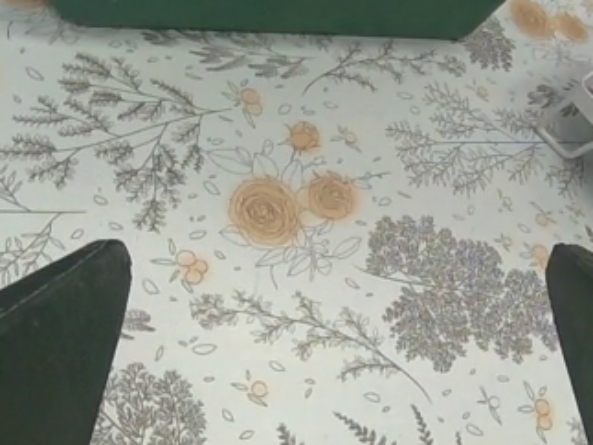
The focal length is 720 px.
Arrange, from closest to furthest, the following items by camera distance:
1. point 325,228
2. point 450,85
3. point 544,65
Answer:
point 325,228, point 450,85, point 544,65

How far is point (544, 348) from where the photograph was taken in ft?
1.35

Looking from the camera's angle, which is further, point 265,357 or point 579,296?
point 265,357

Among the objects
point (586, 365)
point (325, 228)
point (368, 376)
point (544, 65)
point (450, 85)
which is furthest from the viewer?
point (544, 65)

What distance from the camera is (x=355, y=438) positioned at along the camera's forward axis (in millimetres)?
352

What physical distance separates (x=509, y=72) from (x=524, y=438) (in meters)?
0.25

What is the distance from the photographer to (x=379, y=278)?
393 mm

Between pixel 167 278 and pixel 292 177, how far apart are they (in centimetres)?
9.2

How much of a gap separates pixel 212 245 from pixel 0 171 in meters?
0.10

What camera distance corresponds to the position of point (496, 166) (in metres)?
0.46

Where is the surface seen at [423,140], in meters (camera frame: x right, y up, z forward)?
(0.079, 0.051, 0.444)

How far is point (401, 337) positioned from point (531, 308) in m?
0.09

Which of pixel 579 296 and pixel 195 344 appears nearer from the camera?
pixel 579 296

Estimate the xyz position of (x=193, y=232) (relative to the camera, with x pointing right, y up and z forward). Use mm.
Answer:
(-51, -5, 366)

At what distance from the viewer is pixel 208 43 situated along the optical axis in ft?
1.36

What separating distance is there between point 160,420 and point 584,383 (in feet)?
0.76

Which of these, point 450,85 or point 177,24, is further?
point 450,85

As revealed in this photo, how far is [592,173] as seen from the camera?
487mm

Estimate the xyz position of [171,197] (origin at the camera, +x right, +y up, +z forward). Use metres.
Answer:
(-0.063, 0.013, 0.370)

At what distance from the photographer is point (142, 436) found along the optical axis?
320 mm

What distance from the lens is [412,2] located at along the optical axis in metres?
0.43

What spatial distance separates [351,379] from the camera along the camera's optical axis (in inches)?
14.30
